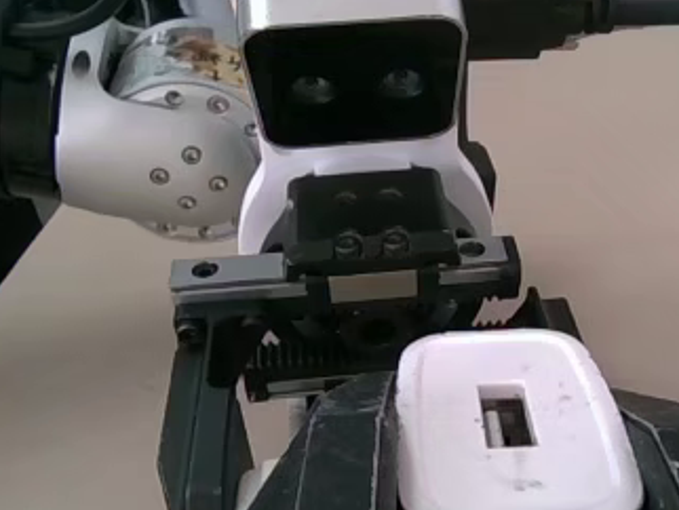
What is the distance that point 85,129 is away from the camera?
0.246m

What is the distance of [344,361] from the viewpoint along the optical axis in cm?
18.5

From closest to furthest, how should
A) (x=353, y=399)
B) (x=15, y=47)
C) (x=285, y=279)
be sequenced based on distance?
1. (x=353, y=399)
2. (x=285, y=279)
3. (x=15, y=47)

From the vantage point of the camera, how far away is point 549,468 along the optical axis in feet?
0.235

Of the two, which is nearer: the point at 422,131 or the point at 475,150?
the point at 422,131

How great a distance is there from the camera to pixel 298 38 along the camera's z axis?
0.501 ft

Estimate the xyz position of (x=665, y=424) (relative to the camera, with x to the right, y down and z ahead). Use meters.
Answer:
(0.031, 0.016, 0.076)

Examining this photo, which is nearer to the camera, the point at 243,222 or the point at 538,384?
the point at 538,384

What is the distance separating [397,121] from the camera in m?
0.175

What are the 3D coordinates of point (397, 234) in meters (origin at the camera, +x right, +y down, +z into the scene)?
(0.012, -0.004, 0.171)

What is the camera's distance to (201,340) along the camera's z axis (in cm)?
17.2

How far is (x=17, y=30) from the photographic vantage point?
0.776ft

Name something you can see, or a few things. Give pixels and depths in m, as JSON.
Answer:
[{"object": "charger", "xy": [515, 454], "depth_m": 0.074}]

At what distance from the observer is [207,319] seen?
0.172 m

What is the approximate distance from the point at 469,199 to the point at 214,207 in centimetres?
9.6

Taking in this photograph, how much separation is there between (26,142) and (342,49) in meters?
0.127

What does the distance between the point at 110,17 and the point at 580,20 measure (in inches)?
5.06
